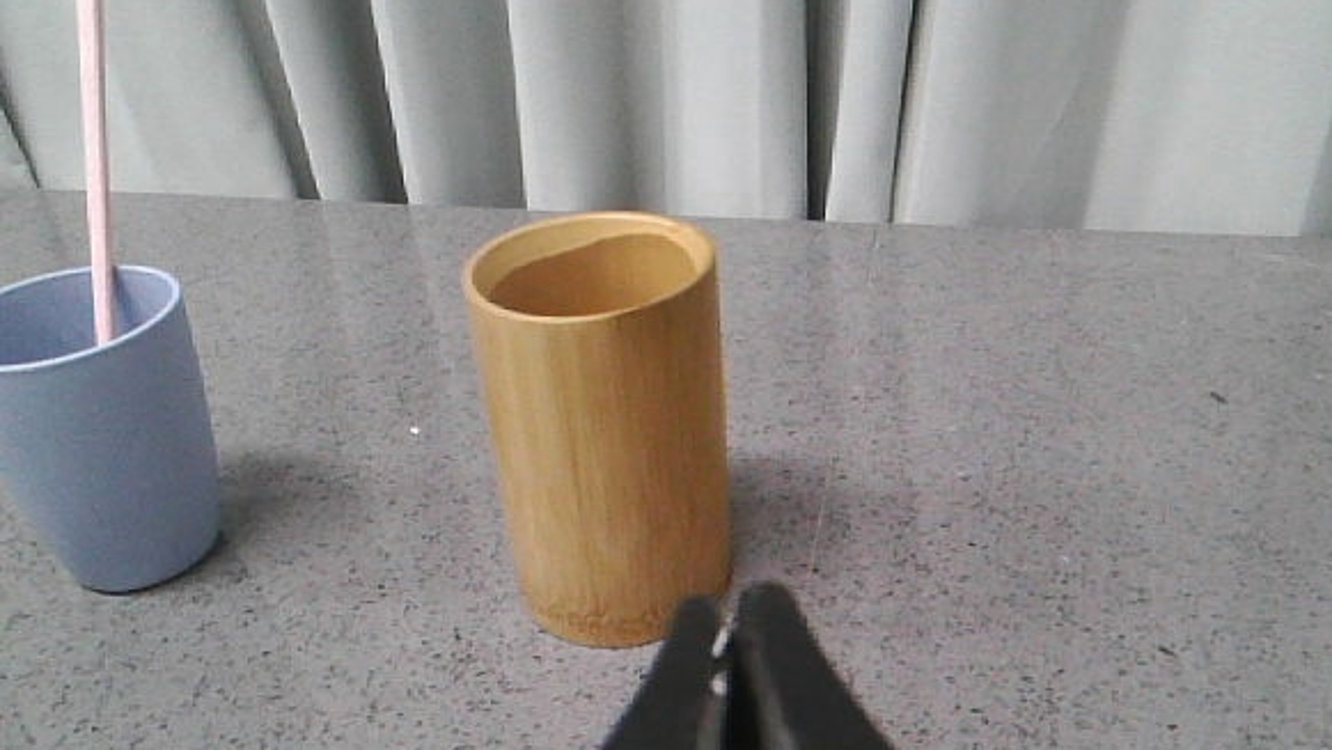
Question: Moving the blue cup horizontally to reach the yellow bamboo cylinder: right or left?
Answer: right

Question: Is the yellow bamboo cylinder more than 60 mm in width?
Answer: yes

